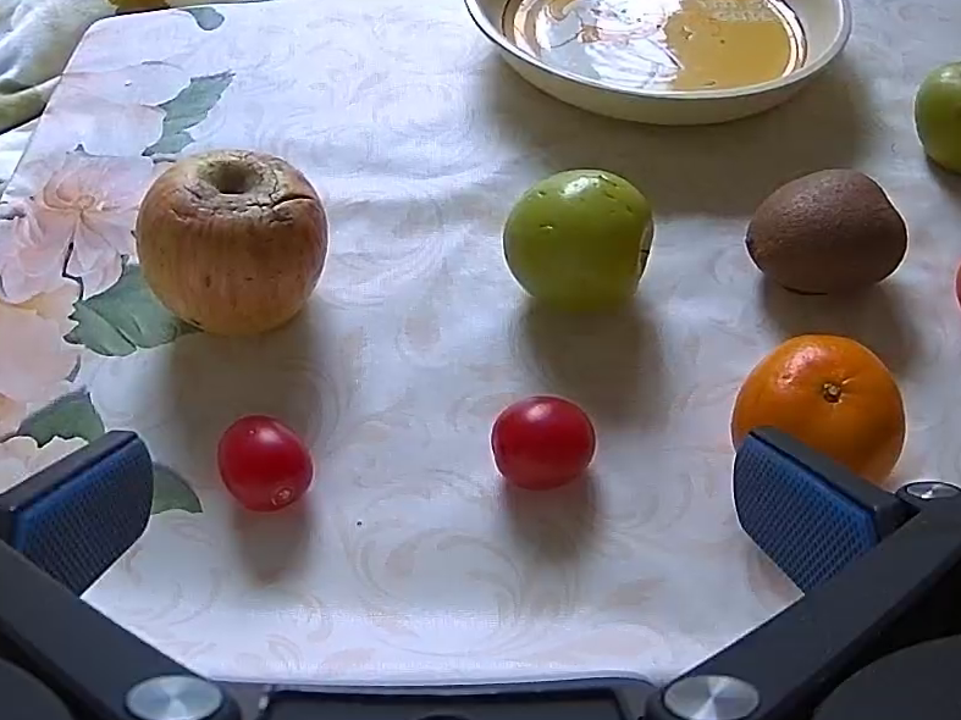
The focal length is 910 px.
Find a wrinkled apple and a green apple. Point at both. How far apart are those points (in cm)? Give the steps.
Wrinkled apple: pixel (233, 241), depth: about 30.3 cm
Green apple: pixel (579, 237), depth: about 31.3 cm
Offset across the image: about 11.8 cm
Depth offset = 31.3 - 30.3 = 1.0 cm
Distance = sqrt(offset across the image^2 + depth offset^2) = sqrt(11.8^2 + 1.0^2) = 11.8 cm
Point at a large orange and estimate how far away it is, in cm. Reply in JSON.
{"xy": [819, 402], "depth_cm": 25.6}
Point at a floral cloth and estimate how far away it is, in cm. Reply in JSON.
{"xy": [420, 137], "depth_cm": 41.9}
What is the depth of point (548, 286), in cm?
32.1
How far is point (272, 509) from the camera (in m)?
0.28
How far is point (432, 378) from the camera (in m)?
0.33
